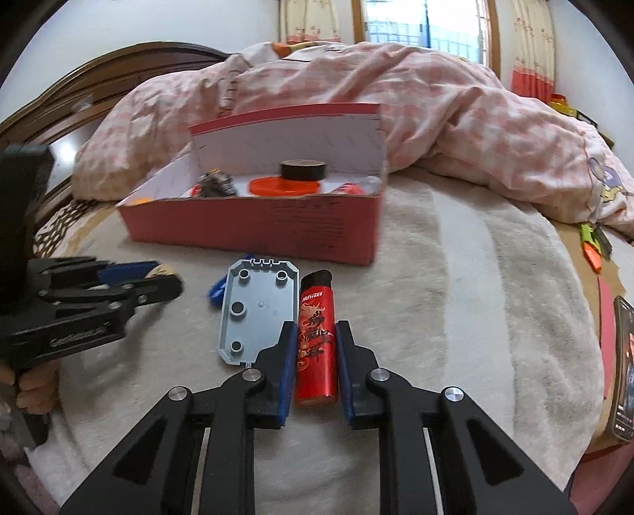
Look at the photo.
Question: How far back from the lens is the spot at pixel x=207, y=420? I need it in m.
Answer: approx. 0.060 m

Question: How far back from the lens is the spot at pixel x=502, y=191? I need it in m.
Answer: approx. 0.237 m

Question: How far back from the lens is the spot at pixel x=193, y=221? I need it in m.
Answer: approx. 0.180 m

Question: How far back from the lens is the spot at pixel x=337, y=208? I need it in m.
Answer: approx. 0.142 m

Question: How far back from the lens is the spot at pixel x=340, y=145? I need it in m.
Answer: approx. 0.264 m

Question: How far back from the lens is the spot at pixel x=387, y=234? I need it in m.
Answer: approx. 0.195 m

